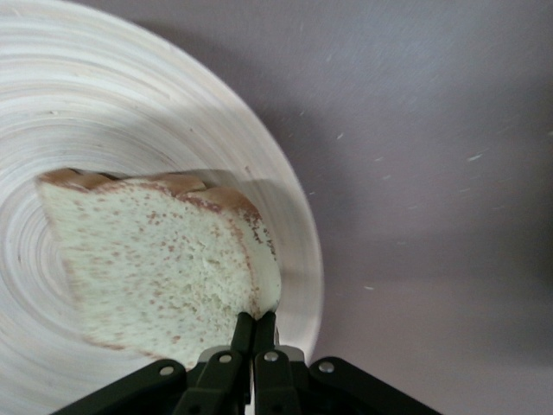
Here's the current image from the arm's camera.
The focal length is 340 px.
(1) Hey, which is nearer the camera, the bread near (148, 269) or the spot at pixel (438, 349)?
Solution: the bread near (148, 269)
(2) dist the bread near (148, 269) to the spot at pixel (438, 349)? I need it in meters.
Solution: approx. 0.213m
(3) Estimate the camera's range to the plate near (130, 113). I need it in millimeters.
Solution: approx. 182mm
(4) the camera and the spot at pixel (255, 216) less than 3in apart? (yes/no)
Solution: no
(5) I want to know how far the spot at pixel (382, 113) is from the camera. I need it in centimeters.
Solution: approx. 19.4cm
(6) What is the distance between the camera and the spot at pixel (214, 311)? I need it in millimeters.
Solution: approx. 175mm
